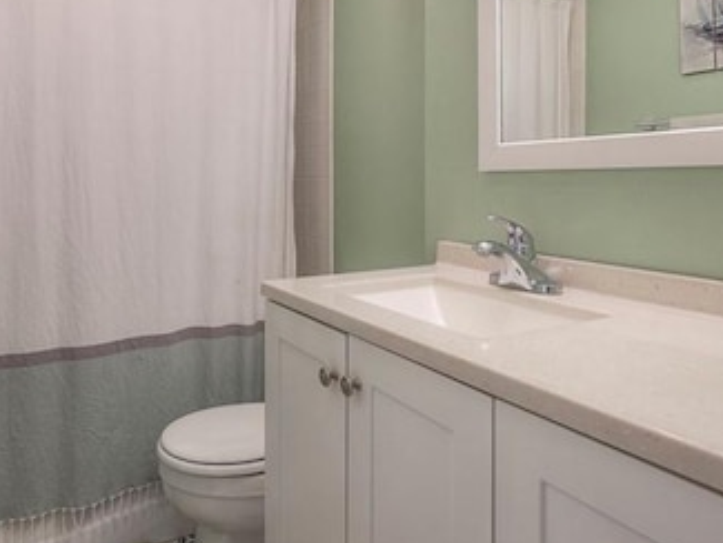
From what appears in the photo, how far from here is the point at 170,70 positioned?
166cm

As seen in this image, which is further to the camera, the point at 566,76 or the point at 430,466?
the point at 566,76

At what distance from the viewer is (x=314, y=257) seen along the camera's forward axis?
6.82 feet

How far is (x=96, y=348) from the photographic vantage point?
5.45ft

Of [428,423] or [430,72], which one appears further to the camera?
[430,72]

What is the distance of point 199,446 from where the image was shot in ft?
4.98

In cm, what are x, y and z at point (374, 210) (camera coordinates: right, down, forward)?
(3, -20, 182)

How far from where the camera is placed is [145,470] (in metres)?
1.82

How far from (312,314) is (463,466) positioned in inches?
16.2

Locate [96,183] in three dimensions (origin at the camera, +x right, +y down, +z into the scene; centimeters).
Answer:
(-78, -26, 158)

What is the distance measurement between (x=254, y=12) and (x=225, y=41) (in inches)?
6.0

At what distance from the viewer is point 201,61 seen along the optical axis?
1.71 meters

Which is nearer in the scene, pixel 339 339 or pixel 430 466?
pixel 430 466

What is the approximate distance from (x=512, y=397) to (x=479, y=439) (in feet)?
0.31

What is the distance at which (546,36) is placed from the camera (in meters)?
1.32

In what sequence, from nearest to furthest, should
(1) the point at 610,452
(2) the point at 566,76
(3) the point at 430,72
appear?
(1) the point at 610,452 < (2) the point at 566,76 < (3) the point at 430,72

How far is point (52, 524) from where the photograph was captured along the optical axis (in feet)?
5.62

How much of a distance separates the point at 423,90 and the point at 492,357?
1.01 meters

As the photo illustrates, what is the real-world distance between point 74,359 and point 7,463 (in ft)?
1.07

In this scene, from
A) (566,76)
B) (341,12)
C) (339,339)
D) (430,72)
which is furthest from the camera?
(341,12)

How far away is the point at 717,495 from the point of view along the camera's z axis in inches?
21.9

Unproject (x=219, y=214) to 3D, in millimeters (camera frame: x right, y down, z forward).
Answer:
(-471, -191, 1813)

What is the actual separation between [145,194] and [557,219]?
115cm
